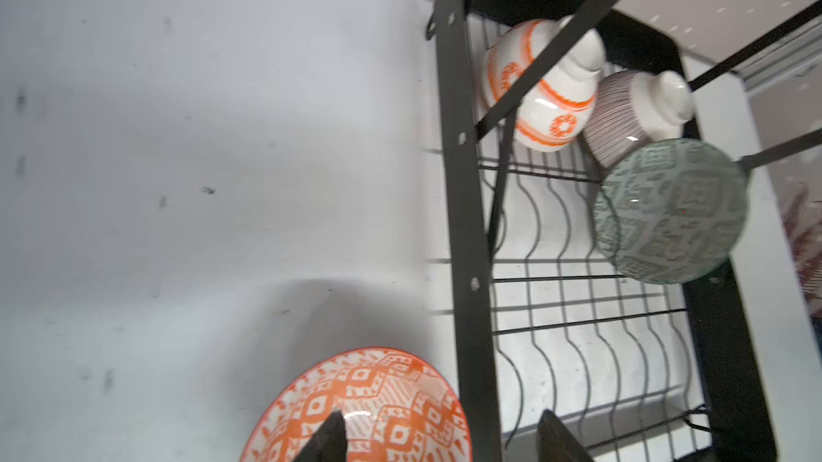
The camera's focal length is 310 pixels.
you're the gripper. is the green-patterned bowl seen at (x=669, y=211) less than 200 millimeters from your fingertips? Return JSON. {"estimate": false}
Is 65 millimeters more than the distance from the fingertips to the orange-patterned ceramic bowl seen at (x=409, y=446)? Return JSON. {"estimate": false}
